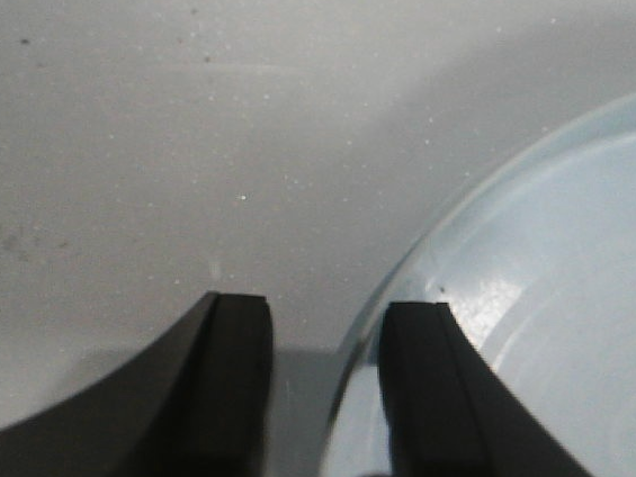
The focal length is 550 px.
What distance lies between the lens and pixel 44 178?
4.48 inches

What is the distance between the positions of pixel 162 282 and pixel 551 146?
0.091 meters

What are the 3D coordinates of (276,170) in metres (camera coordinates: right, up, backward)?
(-0.009, 0.015, -0.119)

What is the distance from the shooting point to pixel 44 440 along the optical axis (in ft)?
0.227

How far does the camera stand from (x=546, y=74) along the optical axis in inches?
4.76

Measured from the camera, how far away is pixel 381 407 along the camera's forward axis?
130 millimetres

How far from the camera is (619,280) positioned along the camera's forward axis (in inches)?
5.12

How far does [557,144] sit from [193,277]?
8.6 centimetres

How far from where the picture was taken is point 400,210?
12.4cm

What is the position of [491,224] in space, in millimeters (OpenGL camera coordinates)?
(39, 3, -124)

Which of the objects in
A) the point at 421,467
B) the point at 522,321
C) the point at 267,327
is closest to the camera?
the point at 421,467

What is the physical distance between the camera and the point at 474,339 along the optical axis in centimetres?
12.8

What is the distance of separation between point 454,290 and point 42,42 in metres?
0.100

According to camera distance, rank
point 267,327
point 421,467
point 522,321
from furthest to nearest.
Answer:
point 522,321 > point 267,327 > point 421,467

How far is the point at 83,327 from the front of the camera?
0.121 metres

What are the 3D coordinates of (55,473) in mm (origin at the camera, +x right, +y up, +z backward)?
(-29, -26, -63)

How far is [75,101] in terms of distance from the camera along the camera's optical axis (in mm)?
111

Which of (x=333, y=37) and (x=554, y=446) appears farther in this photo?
(x=333, y=37)

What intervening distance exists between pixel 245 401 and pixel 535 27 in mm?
98

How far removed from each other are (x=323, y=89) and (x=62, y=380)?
0.275 ft

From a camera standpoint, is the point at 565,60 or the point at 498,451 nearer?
the point at 498,451

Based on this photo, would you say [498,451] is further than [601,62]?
No

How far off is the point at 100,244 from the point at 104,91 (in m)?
0.031
